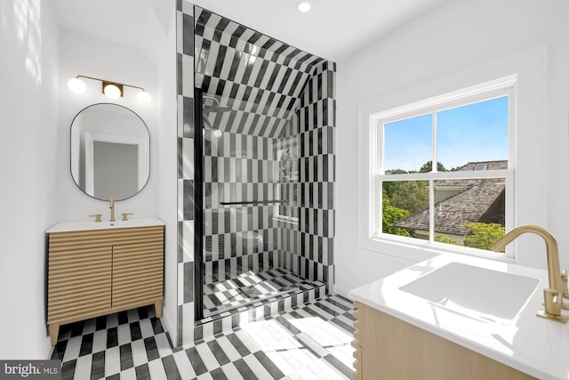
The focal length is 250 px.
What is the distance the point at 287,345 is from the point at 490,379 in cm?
149

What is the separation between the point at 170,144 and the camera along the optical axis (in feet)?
6.60

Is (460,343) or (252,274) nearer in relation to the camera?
(460,343)

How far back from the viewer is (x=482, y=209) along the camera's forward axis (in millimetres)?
1805

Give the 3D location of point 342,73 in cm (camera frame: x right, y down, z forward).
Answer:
(62, -124, 268)

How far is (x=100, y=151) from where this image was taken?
8.04 feet

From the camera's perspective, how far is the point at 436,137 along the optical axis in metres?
2.04

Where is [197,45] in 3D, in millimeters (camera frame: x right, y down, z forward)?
(-769, -1278, 2234)

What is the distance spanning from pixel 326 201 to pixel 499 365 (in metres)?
2.15

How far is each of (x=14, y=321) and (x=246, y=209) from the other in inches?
68.7

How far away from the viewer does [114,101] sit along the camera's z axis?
8.26ft

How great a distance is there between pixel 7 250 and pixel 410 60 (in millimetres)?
2756

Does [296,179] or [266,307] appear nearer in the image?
[266,307]

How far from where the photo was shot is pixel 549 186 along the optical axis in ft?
4.63

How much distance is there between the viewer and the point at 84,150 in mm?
2381

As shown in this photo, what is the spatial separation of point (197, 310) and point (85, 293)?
2.85 ft

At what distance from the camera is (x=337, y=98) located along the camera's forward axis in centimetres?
274

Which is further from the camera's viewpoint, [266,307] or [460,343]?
[266,307]

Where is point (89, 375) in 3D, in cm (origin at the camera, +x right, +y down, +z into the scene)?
(-120, 114, 155)

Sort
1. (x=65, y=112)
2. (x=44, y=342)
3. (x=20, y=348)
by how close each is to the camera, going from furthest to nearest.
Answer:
(x=65, y=112) > (x=44, y=342) > (x=20, y=348)

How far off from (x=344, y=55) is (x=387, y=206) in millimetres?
1588

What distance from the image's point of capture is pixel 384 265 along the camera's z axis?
2.25 metres

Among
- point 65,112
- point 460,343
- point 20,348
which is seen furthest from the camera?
point 65,112
